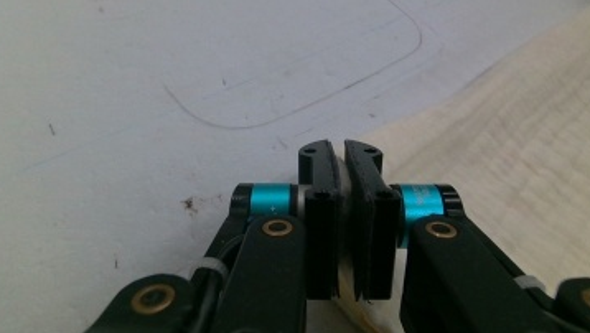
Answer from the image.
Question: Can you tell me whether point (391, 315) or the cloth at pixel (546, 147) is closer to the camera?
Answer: Point (391, 315) is nearer.

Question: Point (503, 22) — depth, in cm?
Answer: 22.6 cm from the camera.

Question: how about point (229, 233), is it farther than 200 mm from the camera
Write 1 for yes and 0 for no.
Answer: 0

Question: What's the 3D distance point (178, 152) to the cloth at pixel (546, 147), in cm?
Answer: roughly 16.7 cm

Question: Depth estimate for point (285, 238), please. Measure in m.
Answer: It's 0.068 m away.

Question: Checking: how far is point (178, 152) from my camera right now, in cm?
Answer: Roughly 13.2 cm.

